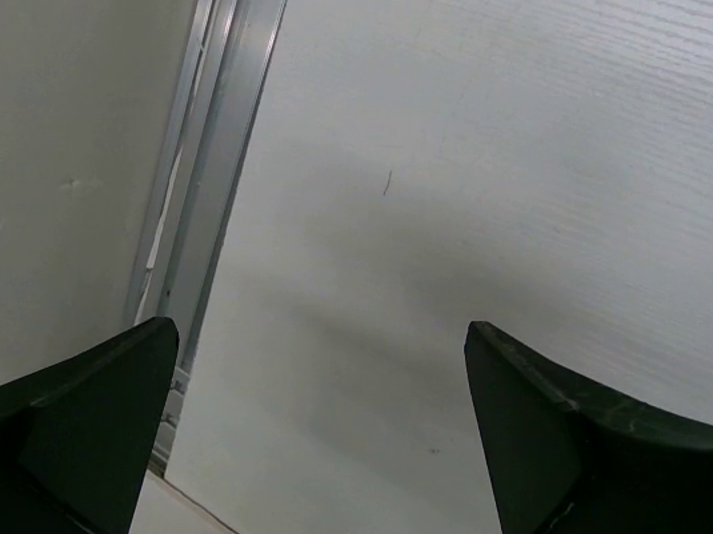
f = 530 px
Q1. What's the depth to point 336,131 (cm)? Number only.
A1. 26.3

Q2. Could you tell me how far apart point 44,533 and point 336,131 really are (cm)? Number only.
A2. 21.6

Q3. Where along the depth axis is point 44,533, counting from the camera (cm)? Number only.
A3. 8.3

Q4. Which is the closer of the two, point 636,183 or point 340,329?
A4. point 636,183

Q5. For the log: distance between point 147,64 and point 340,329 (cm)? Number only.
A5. 20.3

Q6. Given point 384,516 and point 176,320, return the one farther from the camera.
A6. point 176,320

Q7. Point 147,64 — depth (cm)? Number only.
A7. 31.8

